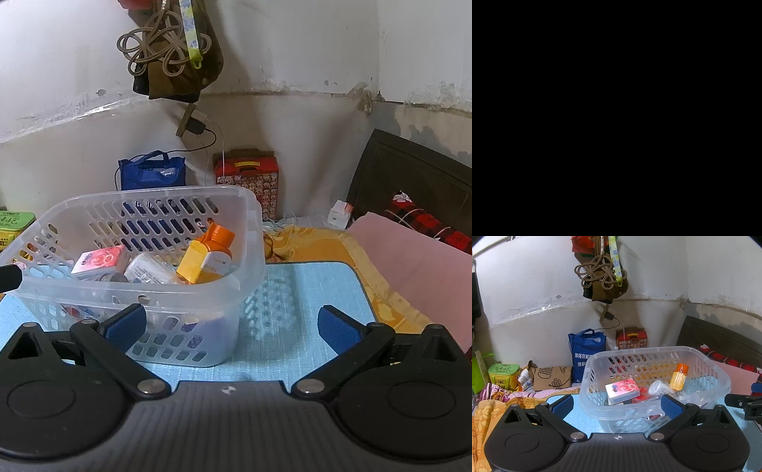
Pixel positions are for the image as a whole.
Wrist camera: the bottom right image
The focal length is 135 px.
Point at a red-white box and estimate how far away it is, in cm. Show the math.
Pixel: (622, 390)
Opposite edges: (607, 395), (638, 386)
Size in pixels = √((638 - 607)² + (395 - 386)²) = 32 px
Physical size ≈ 7.5 cm
Depth = focal length × physical size / size in pixels = 135 × 7.5 / 32 = 31.6 cm
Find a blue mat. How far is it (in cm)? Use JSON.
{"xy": [573, 417], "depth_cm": 32.0}
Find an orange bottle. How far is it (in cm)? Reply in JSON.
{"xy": [679, 379], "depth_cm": 31.8}
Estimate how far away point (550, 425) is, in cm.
6.6
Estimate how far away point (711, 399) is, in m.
0.182
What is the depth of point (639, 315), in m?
1.099
